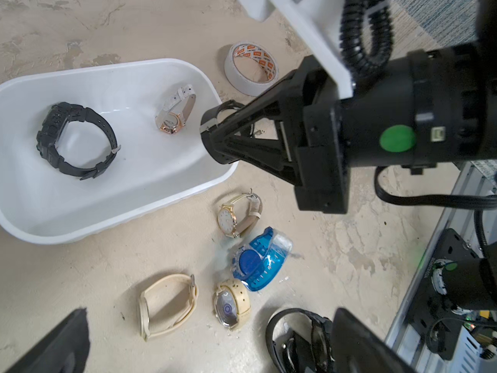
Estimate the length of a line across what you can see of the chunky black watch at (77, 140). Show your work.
Actual span: about 7.5 cm
Endpoints: (61, 171), (94, 111)
Apparent span = sqrt((94 - 61)^2 + (171 - 111)^2) = 68 px
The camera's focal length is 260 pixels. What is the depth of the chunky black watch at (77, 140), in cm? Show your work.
Depth = focal length * actual span / apparent span = 260 * 7.5 / 68 = 28.7 cm
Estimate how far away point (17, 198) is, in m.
0.254
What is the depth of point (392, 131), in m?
0.131
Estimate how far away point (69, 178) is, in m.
0.288
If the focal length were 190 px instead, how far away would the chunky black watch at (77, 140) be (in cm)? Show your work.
Depth = focal length * actual span / apparent span = 190 * 7.5 / 68 = 21.0 cm
